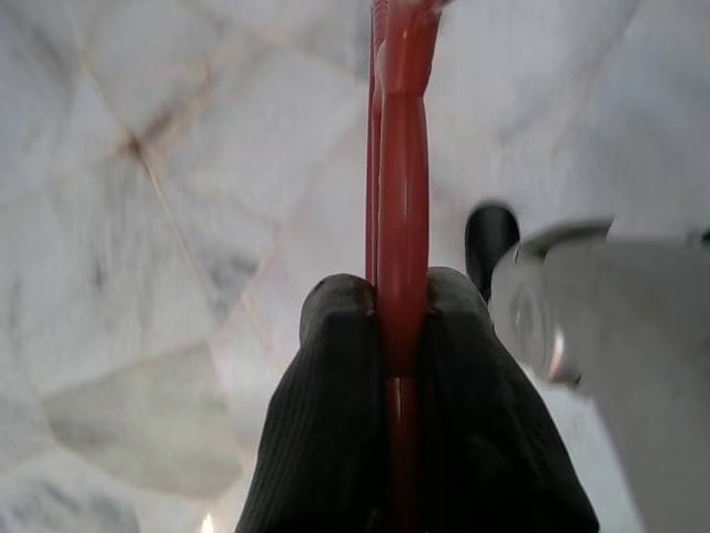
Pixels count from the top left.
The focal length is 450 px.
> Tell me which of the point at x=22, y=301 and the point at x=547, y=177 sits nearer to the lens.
the point at x=547, y=177
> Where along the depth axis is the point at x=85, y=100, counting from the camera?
68.7 centimetres
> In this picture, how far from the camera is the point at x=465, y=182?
60.3 centimetres
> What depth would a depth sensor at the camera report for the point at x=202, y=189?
66.4 centimetres
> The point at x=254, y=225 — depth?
65.6 centimetres
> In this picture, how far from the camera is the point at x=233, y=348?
68.3 centimetres
